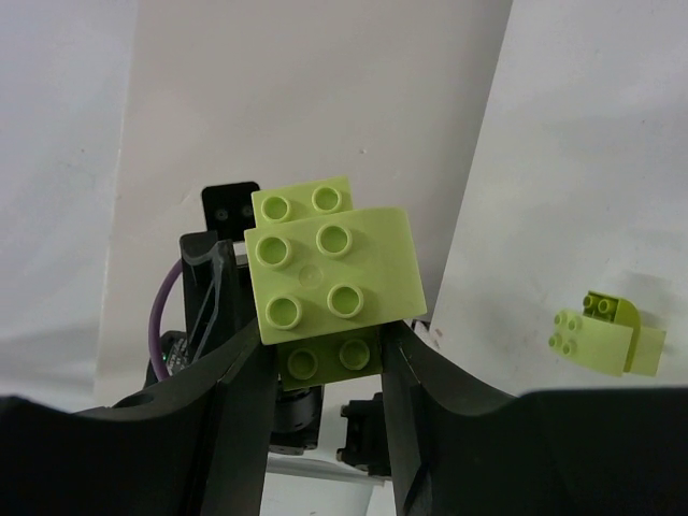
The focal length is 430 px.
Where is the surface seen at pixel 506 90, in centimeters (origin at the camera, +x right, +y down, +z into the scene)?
(22.1, -23.4, 57.9)

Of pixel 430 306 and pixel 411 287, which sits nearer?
pixel 411 287

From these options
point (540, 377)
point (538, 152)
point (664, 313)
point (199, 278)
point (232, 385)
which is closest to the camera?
point (232, 385)

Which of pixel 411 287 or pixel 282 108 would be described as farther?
pixel 282 108

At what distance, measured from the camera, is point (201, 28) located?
2.099ft

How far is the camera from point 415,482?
0.227 ft

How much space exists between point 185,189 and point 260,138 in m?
0.146

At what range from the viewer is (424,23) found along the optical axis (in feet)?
2.218

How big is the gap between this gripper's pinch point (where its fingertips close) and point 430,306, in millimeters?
648

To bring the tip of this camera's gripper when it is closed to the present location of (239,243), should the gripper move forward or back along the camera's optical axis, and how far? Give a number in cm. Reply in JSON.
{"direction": "forward", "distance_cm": 15.4}

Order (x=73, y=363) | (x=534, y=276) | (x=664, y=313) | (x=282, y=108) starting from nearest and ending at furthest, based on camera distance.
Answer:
(x=664, y=313) → (x=534, y=276) → (x=282, y=108) → (x=73, y=363)

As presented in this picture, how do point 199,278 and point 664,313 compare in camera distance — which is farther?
point 664,313

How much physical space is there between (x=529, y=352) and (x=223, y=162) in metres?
0.523

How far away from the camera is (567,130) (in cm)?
42.1

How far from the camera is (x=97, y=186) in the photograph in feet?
2.346

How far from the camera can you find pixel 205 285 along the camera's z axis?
0.233 m

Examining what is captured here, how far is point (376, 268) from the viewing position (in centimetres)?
11.3

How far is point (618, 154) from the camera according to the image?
343mm

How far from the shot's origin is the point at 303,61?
66.7cm

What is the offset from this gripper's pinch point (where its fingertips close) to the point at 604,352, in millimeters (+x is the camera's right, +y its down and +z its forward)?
(164, 37, 109)

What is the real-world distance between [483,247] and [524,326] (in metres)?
0.157

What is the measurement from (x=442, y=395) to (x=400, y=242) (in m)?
0.051

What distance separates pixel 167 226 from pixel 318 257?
64.2 centimetres

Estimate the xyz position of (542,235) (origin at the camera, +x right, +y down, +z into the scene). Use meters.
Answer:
(0.201, -0.026, 0.433)

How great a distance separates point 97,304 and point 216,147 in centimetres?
36.2

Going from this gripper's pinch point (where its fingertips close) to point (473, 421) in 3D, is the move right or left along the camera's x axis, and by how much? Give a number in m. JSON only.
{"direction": "right", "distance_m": 0.019}

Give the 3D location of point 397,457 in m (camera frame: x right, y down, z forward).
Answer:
(0.011, 0.043, 0.093)
